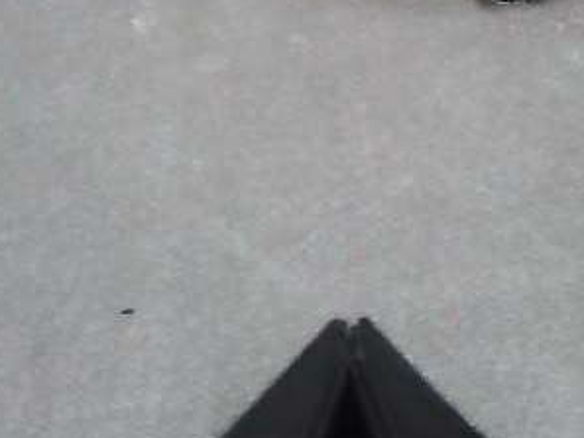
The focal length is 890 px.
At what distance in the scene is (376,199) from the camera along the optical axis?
0.31 metres

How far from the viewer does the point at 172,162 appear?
0.34 meters

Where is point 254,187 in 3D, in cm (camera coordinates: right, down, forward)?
(-1.3, -1.1, 32.1)

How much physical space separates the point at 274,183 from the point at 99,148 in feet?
0.25

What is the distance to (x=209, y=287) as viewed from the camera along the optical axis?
28.5 cm

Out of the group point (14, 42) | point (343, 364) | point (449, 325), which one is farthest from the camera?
point (14, 42)

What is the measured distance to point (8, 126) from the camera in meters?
0.37

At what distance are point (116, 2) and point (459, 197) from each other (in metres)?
0.23

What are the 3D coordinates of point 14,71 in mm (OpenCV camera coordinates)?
(-123, -66, 405)

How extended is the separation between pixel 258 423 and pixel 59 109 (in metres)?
0.30

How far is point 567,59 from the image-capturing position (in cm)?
35.7

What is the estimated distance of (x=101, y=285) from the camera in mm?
293

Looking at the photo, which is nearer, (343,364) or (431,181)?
(343,364)

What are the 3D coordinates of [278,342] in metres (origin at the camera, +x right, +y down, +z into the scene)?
(-0.004, 0.036, 0.264)

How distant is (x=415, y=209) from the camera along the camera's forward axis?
30.1 cm

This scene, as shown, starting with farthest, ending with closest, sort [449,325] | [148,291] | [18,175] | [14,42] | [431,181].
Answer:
[14,42], [18,175], [431,181], [148,291], [449,325]

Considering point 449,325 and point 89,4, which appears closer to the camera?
point 449,325

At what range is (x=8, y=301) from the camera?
29.3 cm

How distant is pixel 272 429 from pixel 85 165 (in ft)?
0.86

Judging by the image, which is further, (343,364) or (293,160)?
(293,160)

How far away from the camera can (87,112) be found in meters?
0.37

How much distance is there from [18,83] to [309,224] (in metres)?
0.17

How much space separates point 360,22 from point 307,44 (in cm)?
2.8
